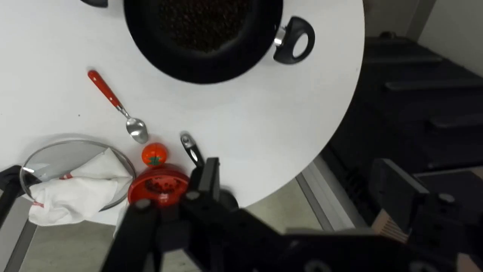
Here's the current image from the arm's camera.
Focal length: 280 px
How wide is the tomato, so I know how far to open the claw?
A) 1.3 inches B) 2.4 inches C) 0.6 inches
B

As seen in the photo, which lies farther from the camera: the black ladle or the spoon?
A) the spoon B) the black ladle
B

